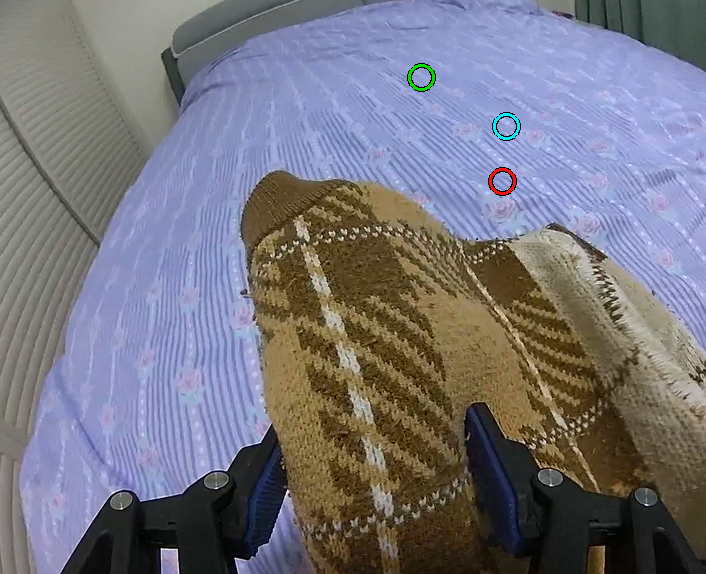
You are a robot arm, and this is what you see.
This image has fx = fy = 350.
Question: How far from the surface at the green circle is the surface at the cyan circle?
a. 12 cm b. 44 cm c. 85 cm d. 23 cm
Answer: d. 23 cm

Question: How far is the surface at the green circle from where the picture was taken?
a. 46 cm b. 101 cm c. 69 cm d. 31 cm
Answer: a. 46 cm

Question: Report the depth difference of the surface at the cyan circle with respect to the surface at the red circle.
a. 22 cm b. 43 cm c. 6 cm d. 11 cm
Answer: c. 6 cm

